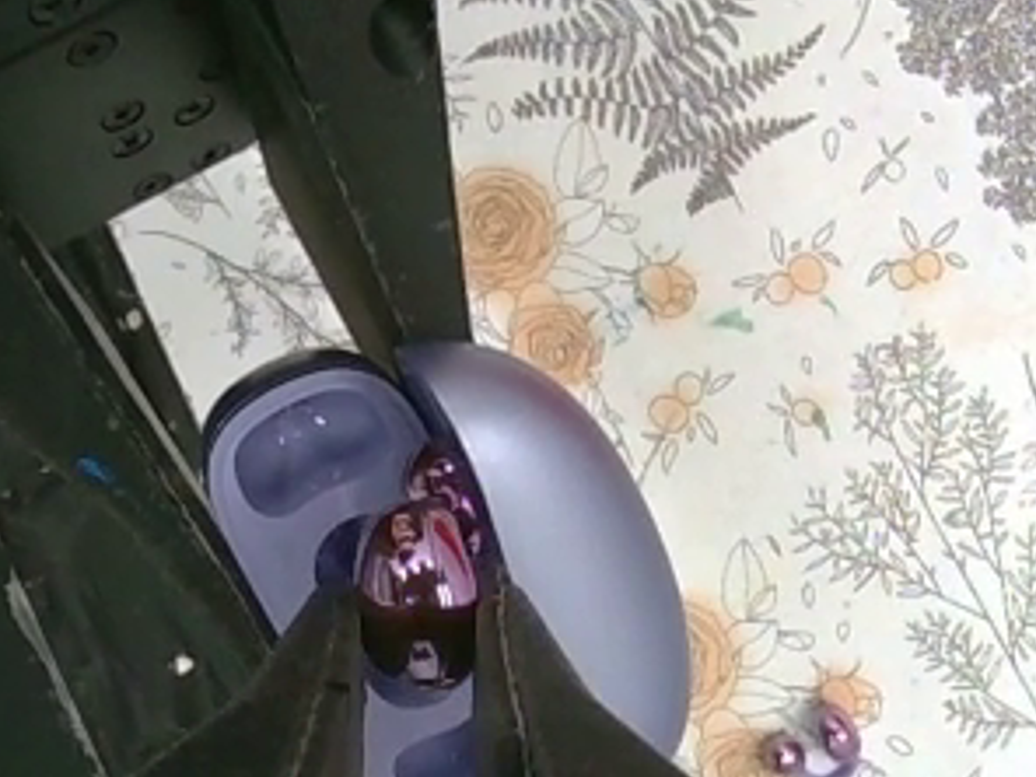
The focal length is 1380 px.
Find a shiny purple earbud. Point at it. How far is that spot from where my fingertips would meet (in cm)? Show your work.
Where the fingertips would meet: pixel (422, 612), depth ≈ 14.9 cm
Shiny purple earbud: pixel (414, 579), depth ≈ 13.4 cm
Ahead = object depth - fingertip depth = 13.4 - 14.9 = -1.5 cm
Right of the fingertips ≈ -0.1 cm
Down from the fingertips ≈ -0.5 cm
Straight-line distance = √(ahead² + right² + down²) = √((-1.5)² + (-0.1)² + (-0.5)²) = 1.6 cm
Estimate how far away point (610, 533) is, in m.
0.15
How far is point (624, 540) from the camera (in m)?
0.15
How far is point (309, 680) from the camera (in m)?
0.11
